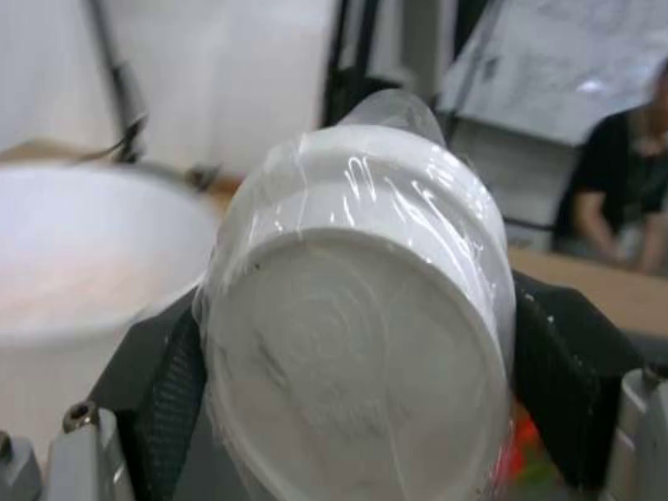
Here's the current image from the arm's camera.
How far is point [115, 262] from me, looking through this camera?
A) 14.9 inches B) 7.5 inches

A

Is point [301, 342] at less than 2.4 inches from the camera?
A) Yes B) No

B

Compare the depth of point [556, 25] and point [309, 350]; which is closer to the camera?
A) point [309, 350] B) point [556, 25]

A

